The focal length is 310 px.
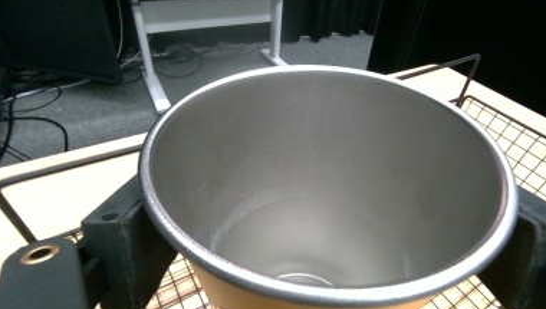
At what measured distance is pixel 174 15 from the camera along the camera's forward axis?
157.6 cm

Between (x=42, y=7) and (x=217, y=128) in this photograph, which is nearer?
(x=217, y=128)

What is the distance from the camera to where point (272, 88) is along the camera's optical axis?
10.0 cm

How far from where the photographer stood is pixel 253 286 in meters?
0.05

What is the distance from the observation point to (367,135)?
0.10 m

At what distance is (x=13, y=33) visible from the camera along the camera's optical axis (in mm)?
1397

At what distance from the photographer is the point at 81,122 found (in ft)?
4.58

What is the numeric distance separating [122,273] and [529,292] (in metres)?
0.09

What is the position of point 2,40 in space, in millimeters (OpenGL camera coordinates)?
(-1231, 517, -1446)

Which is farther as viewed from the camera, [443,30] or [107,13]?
[107,13]

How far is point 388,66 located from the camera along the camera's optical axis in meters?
1.45

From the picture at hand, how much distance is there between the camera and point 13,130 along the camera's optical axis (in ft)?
4.38

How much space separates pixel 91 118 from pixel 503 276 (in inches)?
63.91

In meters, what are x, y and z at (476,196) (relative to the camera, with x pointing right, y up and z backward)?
(0.048, -0.010, -0.072)

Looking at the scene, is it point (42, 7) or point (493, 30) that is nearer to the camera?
point (493, 30)

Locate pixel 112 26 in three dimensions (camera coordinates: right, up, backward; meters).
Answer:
(-0.872, 0.697, -1.716)

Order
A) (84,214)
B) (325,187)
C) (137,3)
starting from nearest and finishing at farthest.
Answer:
(325,187)
(84,214)
(137,3)

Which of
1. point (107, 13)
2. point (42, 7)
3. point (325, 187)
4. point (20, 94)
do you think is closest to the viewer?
point (325, 187)

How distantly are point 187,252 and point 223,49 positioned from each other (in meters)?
2.12

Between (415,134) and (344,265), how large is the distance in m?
0.07

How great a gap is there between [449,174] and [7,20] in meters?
1.82

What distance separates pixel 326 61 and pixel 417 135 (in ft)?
6.65

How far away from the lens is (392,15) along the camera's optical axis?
1.32 meters
